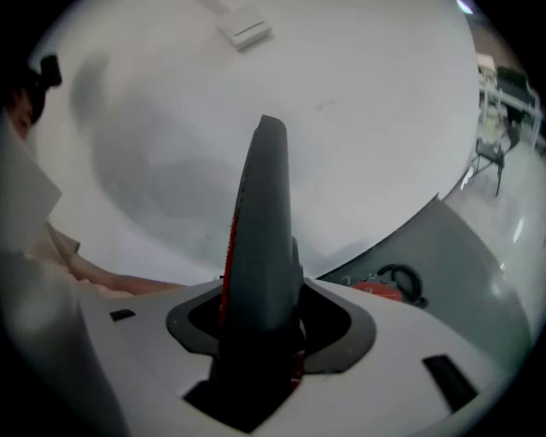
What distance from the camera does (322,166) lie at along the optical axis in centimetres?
38.2

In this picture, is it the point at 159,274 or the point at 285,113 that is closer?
the point at 285,113

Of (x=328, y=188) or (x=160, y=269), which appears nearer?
(x=328, y=188)

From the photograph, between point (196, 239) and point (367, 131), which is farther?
point (196, 239)

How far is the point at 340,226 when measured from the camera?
600 mm

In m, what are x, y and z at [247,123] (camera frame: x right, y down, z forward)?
(-0.061, -0.230, 0.271)

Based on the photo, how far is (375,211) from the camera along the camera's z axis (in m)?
0.592

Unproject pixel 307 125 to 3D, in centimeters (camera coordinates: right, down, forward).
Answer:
(9.3, -24.4, 29.6)

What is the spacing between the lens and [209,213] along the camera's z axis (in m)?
0.418

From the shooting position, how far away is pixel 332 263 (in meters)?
0.851

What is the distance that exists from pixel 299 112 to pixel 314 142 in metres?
0.093

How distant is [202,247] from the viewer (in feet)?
1.682

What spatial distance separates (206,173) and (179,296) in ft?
1.132

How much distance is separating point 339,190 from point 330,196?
44mm

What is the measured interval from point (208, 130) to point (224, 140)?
0.158 ft

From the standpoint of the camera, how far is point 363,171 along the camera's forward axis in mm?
418

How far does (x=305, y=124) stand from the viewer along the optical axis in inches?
11.51
